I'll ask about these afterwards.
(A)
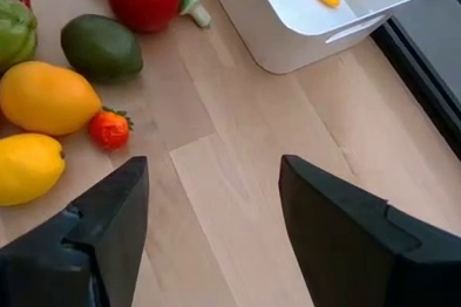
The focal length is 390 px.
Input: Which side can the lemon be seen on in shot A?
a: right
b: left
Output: b
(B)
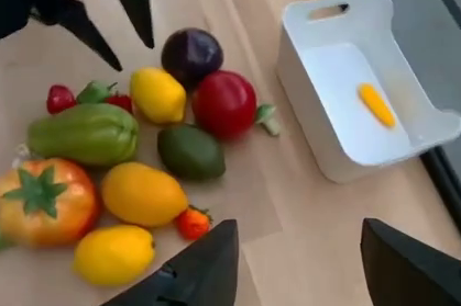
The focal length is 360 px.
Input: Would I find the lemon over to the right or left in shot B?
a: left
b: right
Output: a
